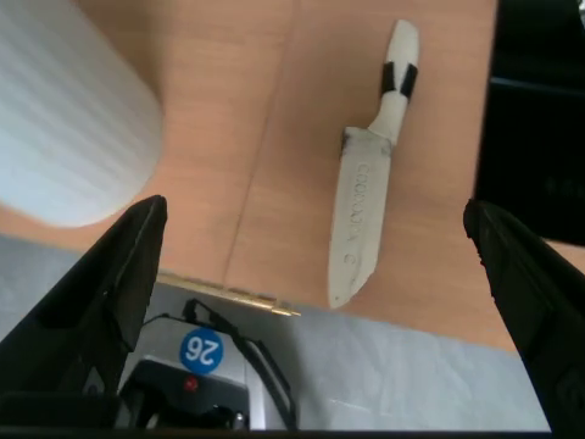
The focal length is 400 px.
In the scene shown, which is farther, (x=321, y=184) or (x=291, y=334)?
(x=291, y=334)

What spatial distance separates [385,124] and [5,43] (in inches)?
10.79

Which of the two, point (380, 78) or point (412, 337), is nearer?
point (380, 78)

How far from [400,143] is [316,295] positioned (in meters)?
0.15

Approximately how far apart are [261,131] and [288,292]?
0.15 metres

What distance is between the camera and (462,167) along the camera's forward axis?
1.110 feet

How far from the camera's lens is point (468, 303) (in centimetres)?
31.3

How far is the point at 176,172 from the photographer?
14.25 inches

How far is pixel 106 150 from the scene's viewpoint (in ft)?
1.01

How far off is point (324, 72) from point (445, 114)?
117 millimetres

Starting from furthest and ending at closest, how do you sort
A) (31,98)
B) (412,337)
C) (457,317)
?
(412,337) → (457,317) → (31,98)

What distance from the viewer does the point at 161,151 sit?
1.211 feet

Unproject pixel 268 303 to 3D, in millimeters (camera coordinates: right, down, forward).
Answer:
(-20, 69, 329)

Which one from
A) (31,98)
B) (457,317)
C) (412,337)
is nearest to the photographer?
(31,98)

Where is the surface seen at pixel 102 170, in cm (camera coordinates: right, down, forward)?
(-15.3, -4.0, 31.5)

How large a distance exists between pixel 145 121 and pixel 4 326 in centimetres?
120.5

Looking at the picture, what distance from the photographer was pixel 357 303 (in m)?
0.32

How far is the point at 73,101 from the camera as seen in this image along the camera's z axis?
261mm

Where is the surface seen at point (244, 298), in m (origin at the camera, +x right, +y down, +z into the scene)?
(-0.041, 0.066, 0.332)

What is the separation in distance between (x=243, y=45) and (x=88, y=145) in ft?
0.61

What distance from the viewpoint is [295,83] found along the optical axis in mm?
373

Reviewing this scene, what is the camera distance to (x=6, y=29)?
206 mm

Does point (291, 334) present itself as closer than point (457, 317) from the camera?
No
